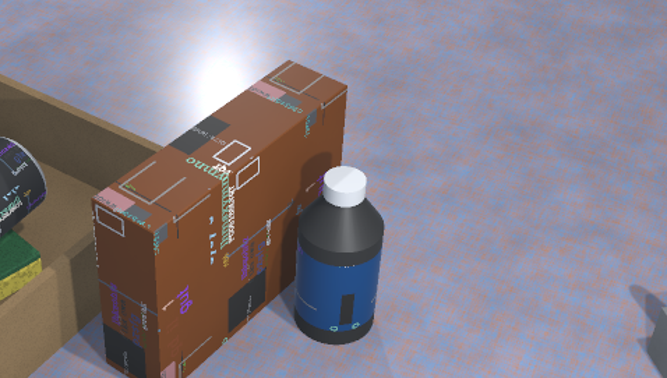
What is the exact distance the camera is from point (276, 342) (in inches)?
34.77

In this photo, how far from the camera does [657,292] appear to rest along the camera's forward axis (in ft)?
3.13

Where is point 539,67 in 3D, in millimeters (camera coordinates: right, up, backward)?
(208, 123, -1200)

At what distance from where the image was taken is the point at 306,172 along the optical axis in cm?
87.4

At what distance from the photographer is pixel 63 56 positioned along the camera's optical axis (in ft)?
3.83

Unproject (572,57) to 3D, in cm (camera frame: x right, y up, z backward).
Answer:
(24.5, 13.5, -121.7)

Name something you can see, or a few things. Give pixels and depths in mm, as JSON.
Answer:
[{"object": "box", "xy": [212, 225], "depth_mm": 789}, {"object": "bottle", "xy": [338, 261], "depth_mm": 831}]

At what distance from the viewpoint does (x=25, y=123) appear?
101.1cm

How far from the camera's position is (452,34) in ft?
4.07

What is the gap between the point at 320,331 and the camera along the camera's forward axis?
879 mm

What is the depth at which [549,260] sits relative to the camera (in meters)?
0.97
